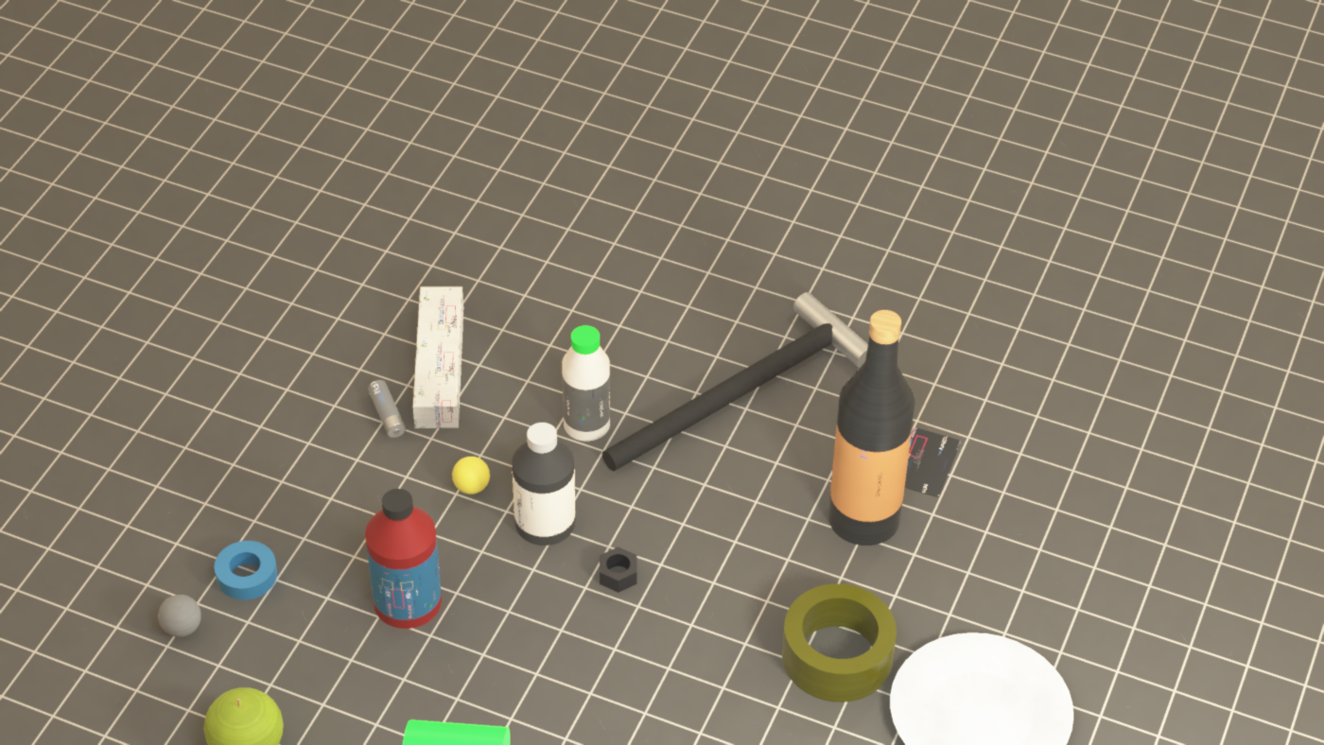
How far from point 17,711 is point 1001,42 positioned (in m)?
1.49

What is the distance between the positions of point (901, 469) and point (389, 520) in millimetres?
524

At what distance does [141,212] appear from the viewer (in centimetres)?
298.5

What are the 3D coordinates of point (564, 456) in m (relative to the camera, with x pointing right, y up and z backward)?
(-0.100, -0.085, -2.589)

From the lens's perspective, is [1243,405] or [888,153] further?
[888,153]

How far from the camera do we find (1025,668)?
2.54m

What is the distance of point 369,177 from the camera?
3030 mm

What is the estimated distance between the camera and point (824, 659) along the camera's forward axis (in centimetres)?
249.9

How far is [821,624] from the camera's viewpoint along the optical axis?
257.9cm

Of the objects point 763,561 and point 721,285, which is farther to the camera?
point 721,285

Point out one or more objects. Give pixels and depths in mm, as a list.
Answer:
- bottle (585, 386): 2687 mm

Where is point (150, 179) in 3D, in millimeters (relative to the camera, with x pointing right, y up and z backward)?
(-609, 231, -3024)

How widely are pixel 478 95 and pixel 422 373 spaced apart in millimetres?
502

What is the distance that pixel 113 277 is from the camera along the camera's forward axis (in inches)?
114.65

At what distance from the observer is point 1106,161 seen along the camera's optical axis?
120.62 inches

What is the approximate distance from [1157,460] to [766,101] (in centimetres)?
70.7

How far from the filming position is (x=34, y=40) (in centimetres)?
319.4

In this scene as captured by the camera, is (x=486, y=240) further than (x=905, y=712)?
Yes
